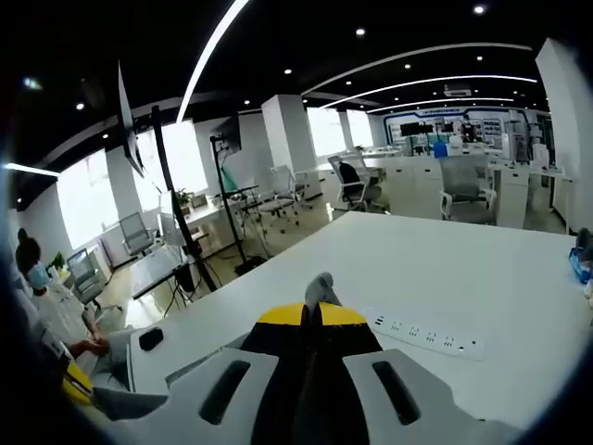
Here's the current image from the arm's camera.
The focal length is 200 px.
Report the depth value at the white power strip at (426,336).
0.29 m
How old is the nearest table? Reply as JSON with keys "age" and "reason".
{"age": null, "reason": "The photo can't show how old the table is."}
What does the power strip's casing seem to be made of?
White plastic
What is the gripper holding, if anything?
The gripper doesn't appear to be holding anything.
